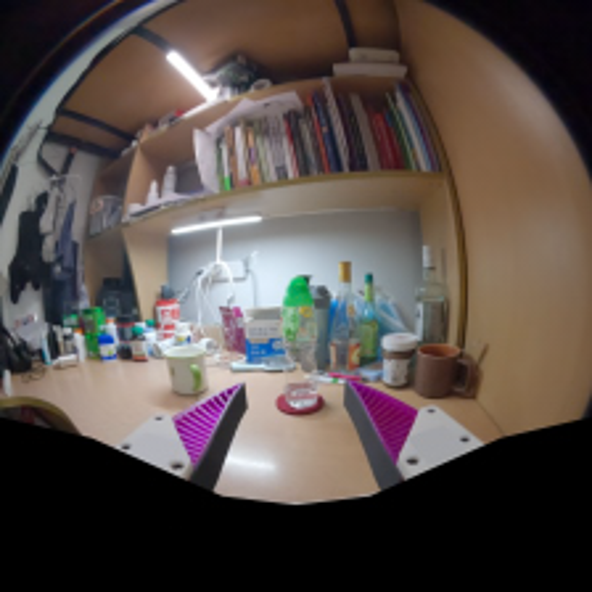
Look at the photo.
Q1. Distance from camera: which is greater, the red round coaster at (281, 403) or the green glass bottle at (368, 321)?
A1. the green glass bottle

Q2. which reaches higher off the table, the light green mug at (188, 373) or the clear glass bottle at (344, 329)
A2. the clear glass bottle

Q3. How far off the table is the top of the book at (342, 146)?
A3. 685 millimetres

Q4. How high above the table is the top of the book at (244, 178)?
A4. 662 millimetres

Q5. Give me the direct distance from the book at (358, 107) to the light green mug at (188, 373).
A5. 739 millimetres

